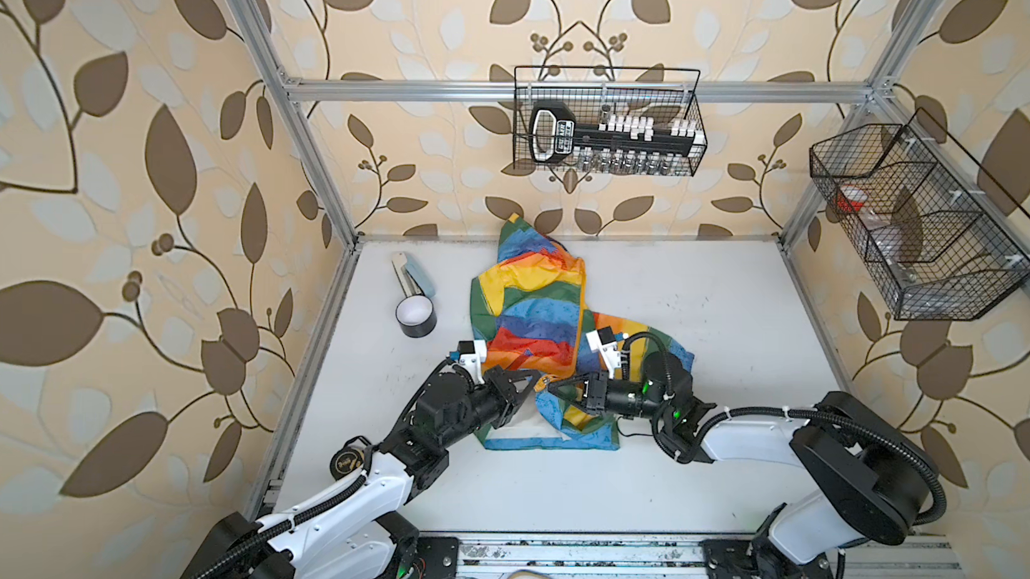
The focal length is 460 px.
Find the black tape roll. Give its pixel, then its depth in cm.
(415, 315), 107.7 cm
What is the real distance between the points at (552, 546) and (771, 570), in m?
0.335
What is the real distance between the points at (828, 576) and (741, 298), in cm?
57.5
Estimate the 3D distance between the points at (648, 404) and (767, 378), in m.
0.399
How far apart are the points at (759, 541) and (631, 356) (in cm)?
32.3
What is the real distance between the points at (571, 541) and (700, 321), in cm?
55.3
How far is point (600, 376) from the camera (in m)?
0.726
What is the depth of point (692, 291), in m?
1.112
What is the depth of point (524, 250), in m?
1.100
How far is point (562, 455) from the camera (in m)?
0.872
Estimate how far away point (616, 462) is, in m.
0.873
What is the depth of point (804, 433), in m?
0.486
